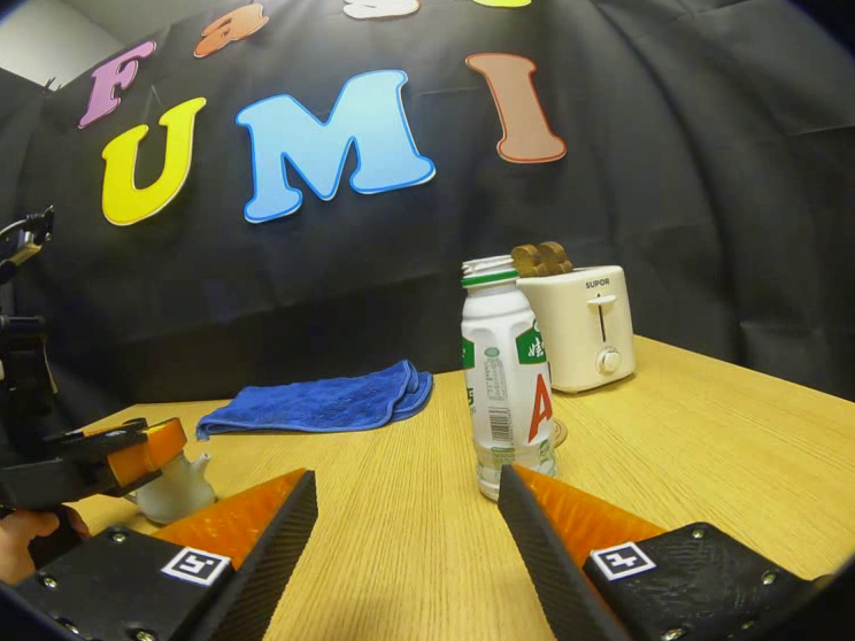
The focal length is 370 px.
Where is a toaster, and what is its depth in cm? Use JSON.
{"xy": [578, 300], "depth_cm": 38.5}
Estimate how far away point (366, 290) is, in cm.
62.3
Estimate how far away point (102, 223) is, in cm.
60.6
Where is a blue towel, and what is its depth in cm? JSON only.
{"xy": [343, 403], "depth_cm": 45.6}
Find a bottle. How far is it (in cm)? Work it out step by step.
Position in the image: (507, 369)
Endpoints: (465, 382), (549, 371)
Size in pixels = √((549 - 465)² + (382 - 371)²) = 85 px
Real size ≈ 5.3 cm
Distance = focal length × real size / size in pixels = 370 × 5.3 / 85 = 23.1 cm
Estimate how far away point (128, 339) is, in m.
0.636
